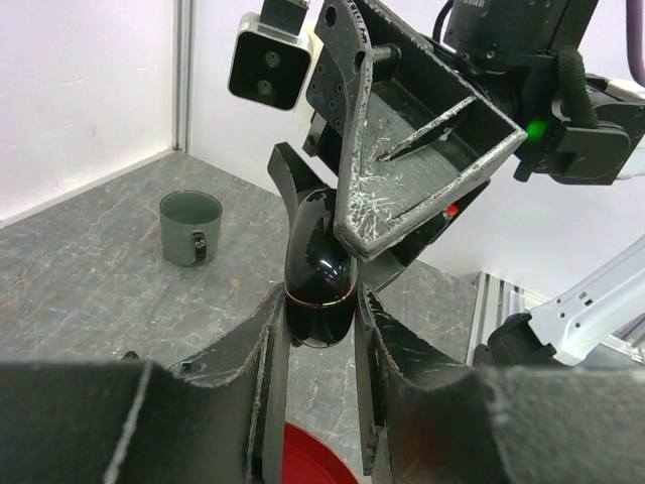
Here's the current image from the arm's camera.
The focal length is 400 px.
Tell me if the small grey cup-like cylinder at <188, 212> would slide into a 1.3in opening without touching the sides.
No
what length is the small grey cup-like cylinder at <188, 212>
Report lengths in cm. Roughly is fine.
~12cm
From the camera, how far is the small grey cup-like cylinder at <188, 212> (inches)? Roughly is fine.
~24in
